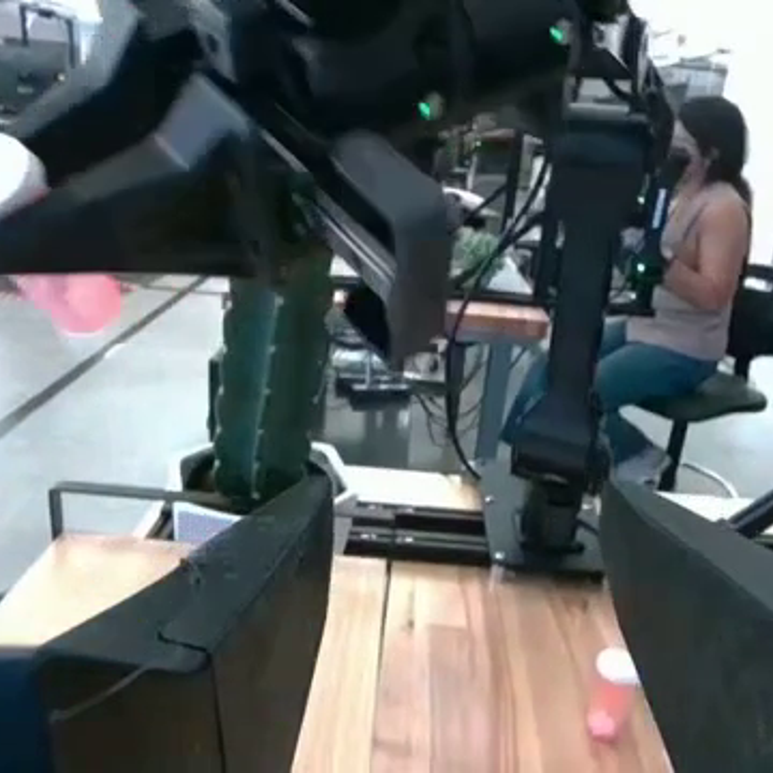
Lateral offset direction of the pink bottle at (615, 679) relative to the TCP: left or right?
right
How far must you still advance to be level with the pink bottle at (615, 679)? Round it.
28 centimetres
